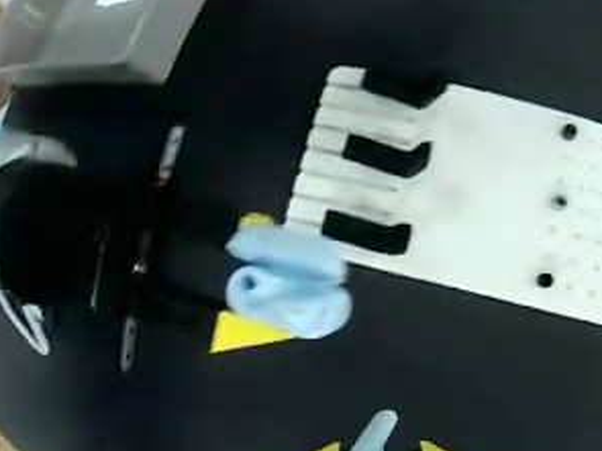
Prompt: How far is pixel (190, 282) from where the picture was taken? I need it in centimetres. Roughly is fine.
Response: 36cm.

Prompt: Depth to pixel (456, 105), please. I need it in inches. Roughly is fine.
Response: 12in.

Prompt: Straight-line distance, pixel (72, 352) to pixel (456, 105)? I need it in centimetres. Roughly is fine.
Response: 43cm.

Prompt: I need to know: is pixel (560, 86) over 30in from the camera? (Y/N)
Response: N.

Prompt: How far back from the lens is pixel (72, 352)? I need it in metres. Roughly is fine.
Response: 0.40m.

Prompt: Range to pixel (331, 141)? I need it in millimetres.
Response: 340mm.

